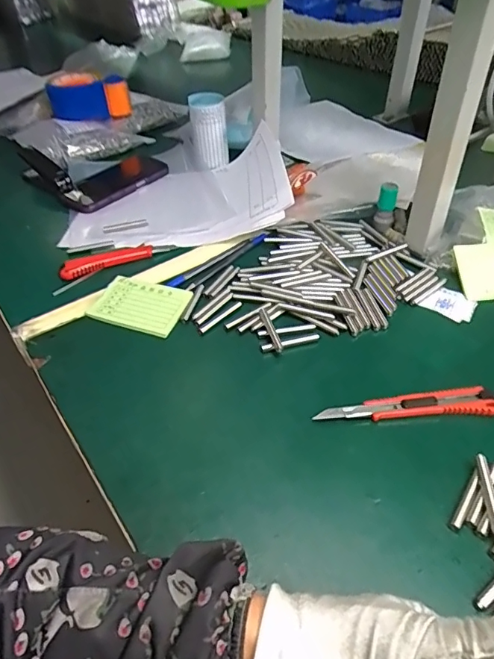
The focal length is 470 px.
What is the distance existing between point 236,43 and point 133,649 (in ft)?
4.905

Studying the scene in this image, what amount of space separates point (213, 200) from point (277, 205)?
144 millimetres

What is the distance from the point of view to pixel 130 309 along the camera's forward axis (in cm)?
51.1

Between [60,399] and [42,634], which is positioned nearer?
[42,634]

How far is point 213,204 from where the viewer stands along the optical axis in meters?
0.681

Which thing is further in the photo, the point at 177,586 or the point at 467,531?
the point at 467,531

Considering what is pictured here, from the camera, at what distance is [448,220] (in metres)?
0.566

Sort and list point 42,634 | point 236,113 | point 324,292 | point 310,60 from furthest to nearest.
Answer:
point 310,60 → point 236,113 → point 324,292 → point 42,634

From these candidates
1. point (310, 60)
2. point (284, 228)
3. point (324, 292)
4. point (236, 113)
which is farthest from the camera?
point (310, 60)

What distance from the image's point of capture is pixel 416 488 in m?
0.360

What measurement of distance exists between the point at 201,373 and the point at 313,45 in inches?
45.89

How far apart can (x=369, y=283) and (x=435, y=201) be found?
0.392 ft

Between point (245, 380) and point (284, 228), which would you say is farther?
point (284, 228)

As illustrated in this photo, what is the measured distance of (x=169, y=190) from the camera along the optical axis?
732mm

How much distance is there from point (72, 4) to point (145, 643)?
2.043 metres

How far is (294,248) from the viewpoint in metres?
0.565

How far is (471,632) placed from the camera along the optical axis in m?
0.228

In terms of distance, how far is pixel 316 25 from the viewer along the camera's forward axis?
147.2cm

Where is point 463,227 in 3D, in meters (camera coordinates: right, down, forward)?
(0.257, -0.122, 0.564)

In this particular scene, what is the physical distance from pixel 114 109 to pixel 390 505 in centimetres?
80.1

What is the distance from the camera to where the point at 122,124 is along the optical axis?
0.839 metres

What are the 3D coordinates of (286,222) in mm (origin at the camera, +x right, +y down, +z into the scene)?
(49, -135, 595)

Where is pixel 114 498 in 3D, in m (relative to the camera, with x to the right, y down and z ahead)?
(-0.097, 0.122, 0.350)
